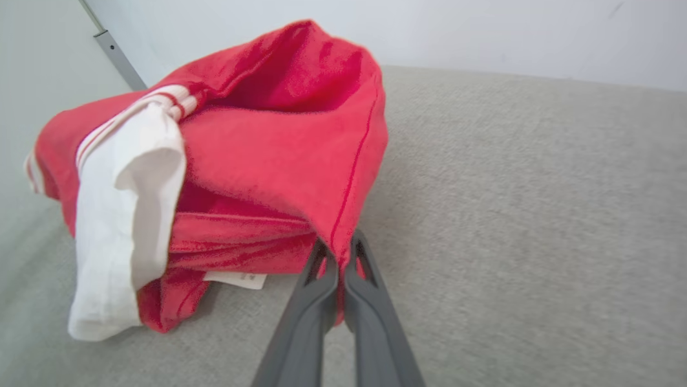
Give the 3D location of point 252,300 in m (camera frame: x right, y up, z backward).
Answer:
(-0.047, -0.055, -0.162)

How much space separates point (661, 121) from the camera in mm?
194

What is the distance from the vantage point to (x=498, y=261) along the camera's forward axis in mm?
144

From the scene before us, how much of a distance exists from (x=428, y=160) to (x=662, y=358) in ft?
0.450

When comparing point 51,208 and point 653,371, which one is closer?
point 653,371

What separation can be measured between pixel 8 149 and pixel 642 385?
1007 mm

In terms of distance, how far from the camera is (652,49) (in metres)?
0.345

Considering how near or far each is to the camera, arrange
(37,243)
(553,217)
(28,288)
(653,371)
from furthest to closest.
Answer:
(37,243)
(28,288)
(553,217)
(653,371)

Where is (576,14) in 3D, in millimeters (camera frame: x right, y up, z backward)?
(277, 213, -366)

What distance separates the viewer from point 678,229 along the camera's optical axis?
136 mm

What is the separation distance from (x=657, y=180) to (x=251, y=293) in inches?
8.61

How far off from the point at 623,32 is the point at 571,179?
323 millimetres

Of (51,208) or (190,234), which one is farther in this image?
(51,208)

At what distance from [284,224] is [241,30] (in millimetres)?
724

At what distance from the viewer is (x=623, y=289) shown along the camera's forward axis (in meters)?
0.123

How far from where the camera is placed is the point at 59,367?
0.171 m

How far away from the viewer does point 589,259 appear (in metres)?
0.135

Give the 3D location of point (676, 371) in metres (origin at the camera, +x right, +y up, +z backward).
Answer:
(0.114, -0.061, -0.101)

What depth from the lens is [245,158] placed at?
13.0 cm

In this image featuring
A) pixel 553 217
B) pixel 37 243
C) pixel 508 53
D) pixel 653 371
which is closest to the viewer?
pixel 653 371

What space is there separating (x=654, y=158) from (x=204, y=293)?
0.260 m

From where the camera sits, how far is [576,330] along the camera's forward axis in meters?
0.118

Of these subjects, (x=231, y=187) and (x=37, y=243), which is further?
(x=37, y=243)
